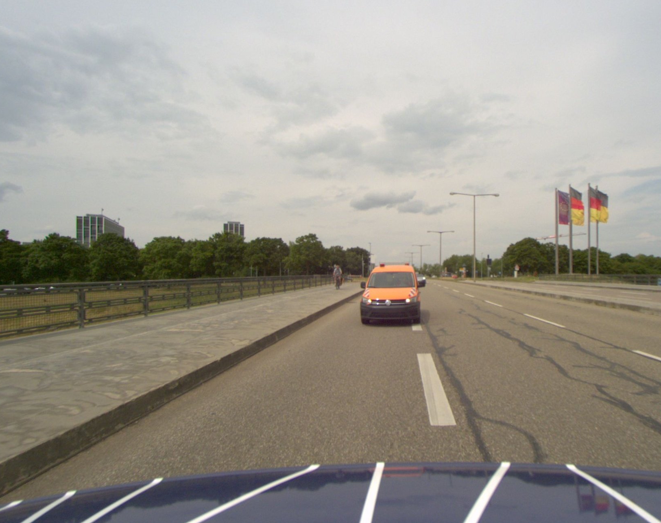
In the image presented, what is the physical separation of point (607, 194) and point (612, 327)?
79.7 meters

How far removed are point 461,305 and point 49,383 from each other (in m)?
15.3

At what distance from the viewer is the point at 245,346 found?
311 inches

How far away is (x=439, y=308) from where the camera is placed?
1633 cm

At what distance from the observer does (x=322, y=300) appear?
62.6 ft

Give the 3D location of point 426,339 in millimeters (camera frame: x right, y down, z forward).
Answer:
(2434, 1967, 8944)

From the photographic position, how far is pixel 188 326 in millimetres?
10616

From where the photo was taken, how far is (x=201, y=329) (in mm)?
9922

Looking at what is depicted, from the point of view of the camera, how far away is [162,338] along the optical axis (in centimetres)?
877

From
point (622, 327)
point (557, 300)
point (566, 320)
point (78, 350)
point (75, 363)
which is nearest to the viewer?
point (75, 363)

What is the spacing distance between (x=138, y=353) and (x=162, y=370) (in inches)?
58.5

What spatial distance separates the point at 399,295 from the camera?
38.6 ft

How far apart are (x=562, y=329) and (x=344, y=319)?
688 centimetres

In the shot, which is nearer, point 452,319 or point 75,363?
point 75,363

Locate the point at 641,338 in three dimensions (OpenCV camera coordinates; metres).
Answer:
(7.26, 1.79, 7.65)

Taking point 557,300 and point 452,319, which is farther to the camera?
point 557,300

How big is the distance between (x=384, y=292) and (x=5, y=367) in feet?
29.2

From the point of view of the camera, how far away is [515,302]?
56.9 ft

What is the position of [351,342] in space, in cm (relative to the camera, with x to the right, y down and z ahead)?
(55, 195, 881)

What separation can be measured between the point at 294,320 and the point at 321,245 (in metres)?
69.5

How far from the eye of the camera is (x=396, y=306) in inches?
454

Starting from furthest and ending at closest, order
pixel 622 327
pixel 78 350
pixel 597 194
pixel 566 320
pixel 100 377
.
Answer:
pixel 597 194 > pixel 566 320 > pixel 622 327 > pixel 78 350 > pixel 100 377

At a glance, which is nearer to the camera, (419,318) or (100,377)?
(100,377)
